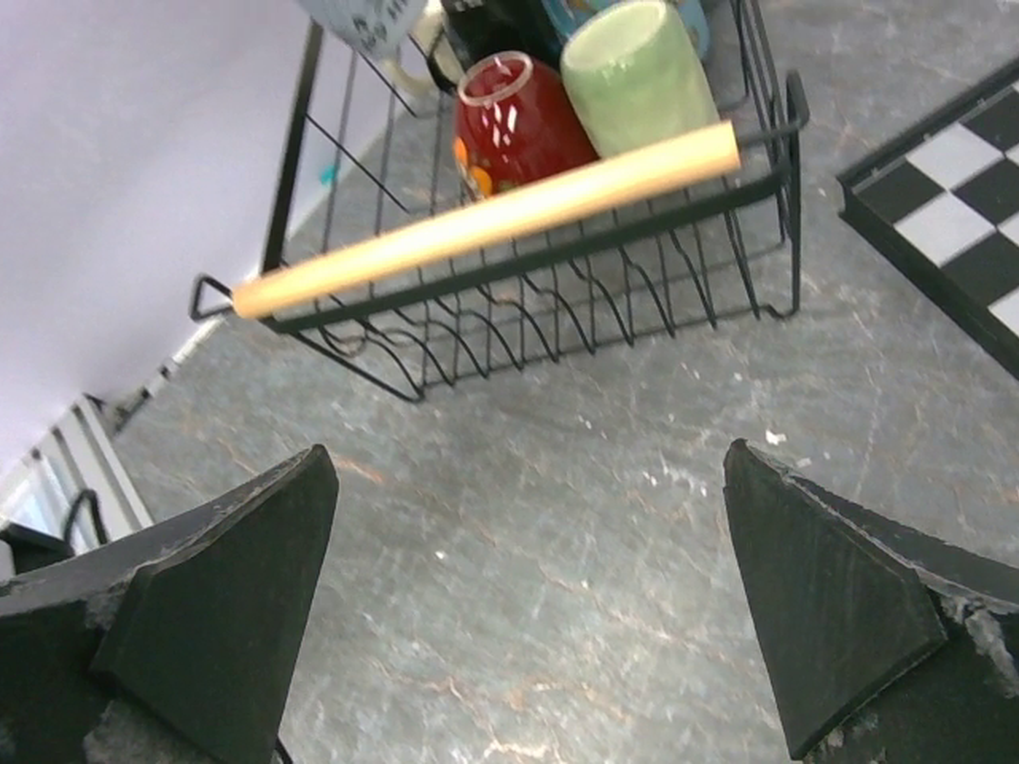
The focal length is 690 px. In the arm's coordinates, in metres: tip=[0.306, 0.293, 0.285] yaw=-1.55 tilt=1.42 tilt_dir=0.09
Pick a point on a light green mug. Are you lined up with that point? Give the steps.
Light green mug: pixel (634, 78)
Where the gripper would land if it went straight down: (730, 646)
Error right in the image ~ 0.004 m
Error up in the image ~ 0.310 m
Image right, in the arm's axes = (cos(yaw), sin(yaw)) = (cos(-1.55), sin(-1.55)) = (0.021, -1.000)
Image up, in the arm's axes = (-sin(yaw), cos(yaw)) = (1.000, 0.021)
Move = error right * image right + error up * image up = 0.004 * (0.021, -1.000) + 0.310 * (1.000, 0.021) = (0.310, 0.003) m
Goal = tip + move = (0.306, 0.293) + (0.310, 0.003) = (0.616, 0.296) m
Distance to move = sqrt(0.310**2 + 0.003**2) = 0.310 m
Lined up (within 0.02 m)? 0.310 >= 0.02, so no
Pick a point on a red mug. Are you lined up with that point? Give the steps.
Red mug: pixel (521, 142)
Where the gripper would land if it went straight down: (730, 646)
Error right in the image ~ -0.081 m
Error up in the image ~ 0.318 m
Image right, in the arm's axes = (cos(yaw), sin(yaw)) = (cos(-1.55), sin(-1.55)) = (0.021, -1.000)
Image up, in the arm's axes = (-sin(yaw), cos(yaw)) = (1.000, 0.021)
Move = error right * image right + error up * image up = -0.081 * (0.021, -1.000) + 0.318 * (1.000, 0.021) = (0.316, 0.088) m
Goal = tip + move = (0.306, 0.293) + (0.316, 0.088) = (0.622, 0.381) m
Distance to move = sqrt(0.316**2 + 0.088**2) = 0.328 m
Lined up (within 0.02 m)? 0.328 >= 0.02, so no
